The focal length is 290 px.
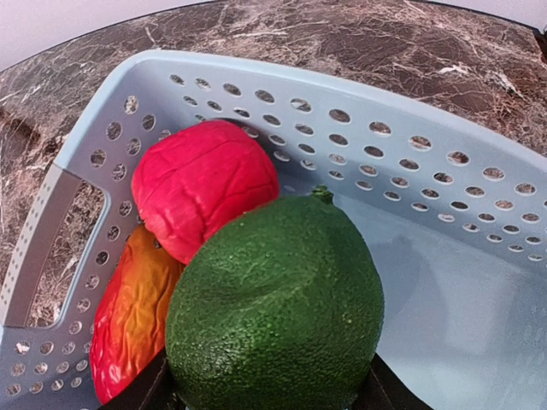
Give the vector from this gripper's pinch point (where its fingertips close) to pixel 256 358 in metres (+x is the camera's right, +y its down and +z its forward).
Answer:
(-0.002, -0.017, -0.033)

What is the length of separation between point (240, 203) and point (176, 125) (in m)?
0.070

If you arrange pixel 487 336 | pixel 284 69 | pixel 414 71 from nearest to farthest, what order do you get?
pixel 284 69 → pixel 487 336 → pixel 414 71

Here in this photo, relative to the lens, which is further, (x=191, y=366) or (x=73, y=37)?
(x=73, y=37)

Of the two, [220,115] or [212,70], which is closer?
[212,70]

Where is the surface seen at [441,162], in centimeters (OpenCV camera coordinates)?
(6.4, -1.6, 9.2)

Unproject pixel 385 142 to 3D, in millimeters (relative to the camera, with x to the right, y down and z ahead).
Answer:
(43, -23, 99)

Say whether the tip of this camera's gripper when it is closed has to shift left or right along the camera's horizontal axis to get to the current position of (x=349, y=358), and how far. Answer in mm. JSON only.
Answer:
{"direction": "right", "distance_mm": 21}

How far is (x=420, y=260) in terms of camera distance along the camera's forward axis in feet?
0.455

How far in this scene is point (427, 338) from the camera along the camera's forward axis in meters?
0.126

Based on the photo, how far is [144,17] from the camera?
10.93 inches

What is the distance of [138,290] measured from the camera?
12.2 centimetres

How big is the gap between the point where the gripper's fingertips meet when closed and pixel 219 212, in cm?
5.6

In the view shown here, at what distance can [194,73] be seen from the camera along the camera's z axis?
111 mm

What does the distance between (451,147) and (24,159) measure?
370mm

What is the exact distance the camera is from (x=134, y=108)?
125 mm

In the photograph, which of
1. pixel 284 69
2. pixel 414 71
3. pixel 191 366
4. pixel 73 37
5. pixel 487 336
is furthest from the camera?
pixel 73 37

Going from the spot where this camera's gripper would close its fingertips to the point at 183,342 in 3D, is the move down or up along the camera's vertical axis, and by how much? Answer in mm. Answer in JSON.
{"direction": "up", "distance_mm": 17}

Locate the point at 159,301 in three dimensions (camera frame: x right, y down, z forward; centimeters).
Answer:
(-4.9, 4.4, 12.3)

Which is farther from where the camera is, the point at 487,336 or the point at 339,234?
the point at 487,336

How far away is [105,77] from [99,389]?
0.908 ft

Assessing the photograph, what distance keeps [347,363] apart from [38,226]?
4.95 inches

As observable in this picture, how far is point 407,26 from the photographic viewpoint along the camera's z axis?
0.195 metres

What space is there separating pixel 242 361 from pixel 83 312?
0.394ft

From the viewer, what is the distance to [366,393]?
2.70 inches

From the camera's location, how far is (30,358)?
0.333 ft
